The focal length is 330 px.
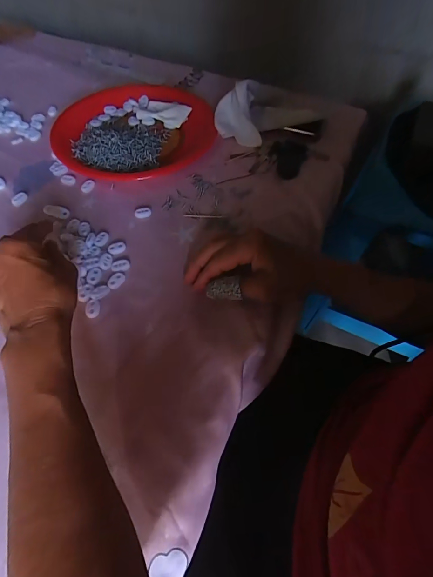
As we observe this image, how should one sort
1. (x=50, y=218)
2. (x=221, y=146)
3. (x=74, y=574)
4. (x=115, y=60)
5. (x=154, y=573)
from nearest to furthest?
(x=74, y=574)
(x=154, y=573)
(x=50, y=218)
(x=221, y=146)
(x=115, y=60)

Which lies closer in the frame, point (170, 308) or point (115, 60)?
point (170, 308)

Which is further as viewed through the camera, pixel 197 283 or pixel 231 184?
pixel 231 184

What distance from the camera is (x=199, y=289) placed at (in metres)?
0.368

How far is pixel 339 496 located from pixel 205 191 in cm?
38.7

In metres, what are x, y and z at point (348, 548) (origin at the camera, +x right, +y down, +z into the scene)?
(0.069, 0.136, 0.175)

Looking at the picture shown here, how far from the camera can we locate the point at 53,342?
0.803 ft

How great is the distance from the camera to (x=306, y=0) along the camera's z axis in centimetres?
74.7

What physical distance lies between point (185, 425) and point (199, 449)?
0.023m

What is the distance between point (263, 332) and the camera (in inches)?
13.58

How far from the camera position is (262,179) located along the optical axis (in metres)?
0.481

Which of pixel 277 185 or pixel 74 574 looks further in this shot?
pixel 277 185

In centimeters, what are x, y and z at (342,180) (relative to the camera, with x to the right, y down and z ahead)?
(19.4, -16.7, 50.4)

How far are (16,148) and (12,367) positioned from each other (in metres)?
0.440

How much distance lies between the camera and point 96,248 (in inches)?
16.00

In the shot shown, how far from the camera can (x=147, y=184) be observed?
1.504ft

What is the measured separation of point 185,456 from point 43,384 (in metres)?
0.137

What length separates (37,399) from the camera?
0.219m

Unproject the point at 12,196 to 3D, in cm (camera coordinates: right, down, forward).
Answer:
(-28.8, -13.1, 45.2)

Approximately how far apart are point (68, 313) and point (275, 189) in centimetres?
33.7

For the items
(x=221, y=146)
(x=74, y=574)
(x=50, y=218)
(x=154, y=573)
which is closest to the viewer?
(x=74, y=574)

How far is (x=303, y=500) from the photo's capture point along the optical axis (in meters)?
0.249

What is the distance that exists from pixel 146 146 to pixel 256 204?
0.667 feet
